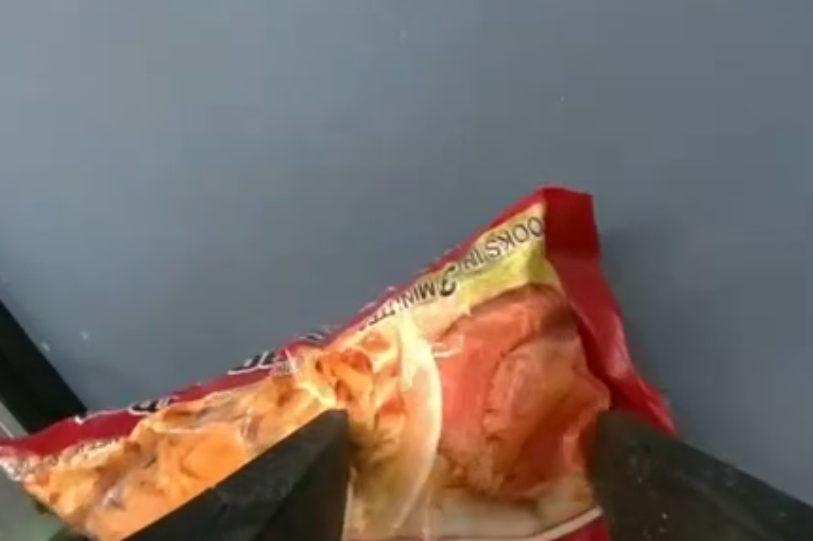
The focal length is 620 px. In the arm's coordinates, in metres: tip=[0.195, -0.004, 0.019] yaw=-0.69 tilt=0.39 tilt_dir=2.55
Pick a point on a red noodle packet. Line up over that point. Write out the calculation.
Red noodle packet: at (467, 409)
Where the gripper would land: (474, 436)
Error right in the image ≈ 0.002 m
Error up in the image ≈ 0.012 m
Image right, in the arm's axes = (cos(yaw), sin(yaw)) = (cos(-0.69), sin(-0.69)) = (0.771, -0.637)
Image up, in the arm's axes = (-sin(yaw), cos(yaw)) = (0.637, 0.771)
Move = error right × image right + error up × image up = 0.002 × (0.771, -0.637) + 0.012 × (0.637, 0.771) = (0.009, 0.008) m
Target = tip + move = (0.195, -0.004) + (0.009, 0.008) = (0.204, 0.004) m
Length of the move = √(0.009² + 0.008²) = 0.012 m
Already lined up (within 0.02 m)? 0.012 < 0.02, so yes
